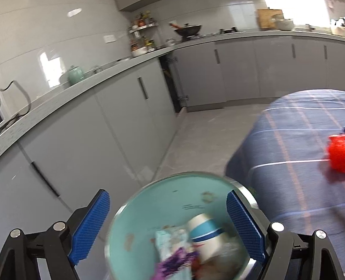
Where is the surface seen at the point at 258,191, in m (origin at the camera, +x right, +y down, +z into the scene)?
(0.118, 0.068, 0.205)

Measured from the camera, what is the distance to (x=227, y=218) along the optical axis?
0.897 ft

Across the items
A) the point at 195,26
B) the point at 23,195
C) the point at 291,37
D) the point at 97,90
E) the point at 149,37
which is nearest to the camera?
the point at 23,195

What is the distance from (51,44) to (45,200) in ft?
3.767

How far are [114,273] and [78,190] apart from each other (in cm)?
46.9

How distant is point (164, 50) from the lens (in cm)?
137.4

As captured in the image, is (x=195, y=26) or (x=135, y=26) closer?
(x=195, y=26)

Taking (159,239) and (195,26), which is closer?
(159,239)

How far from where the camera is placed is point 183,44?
1525 millimetres

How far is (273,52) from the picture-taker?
4.267ft

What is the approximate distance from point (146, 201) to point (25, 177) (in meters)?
0.386

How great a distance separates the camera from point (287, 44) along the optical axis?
1191 millimetres

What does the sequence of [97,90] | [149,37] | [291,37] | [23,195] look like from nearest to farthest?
[23,195]
[97,90]
[291,37]
[149,37]

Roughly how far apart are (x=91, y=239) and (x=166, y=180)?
8.96 inches

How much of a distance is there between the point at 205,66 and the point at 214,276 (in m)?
1.708

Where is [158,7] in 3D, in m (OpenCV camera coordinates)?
(-0.173, -1.752, 1.760)

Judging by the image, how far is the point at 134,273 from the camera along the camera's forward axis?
0.202 metres

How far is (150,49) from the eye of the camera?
1966 mm

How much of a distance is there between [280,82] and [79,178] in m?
1.857

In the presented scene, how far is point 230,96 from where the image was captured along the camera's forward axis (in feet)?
5.612

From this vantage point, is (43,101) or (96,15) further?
(96,15)

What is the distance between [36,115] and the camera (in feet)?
1.275

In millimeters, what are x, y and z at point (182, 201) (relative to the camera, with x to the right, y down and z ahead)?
(19, 119, 315)
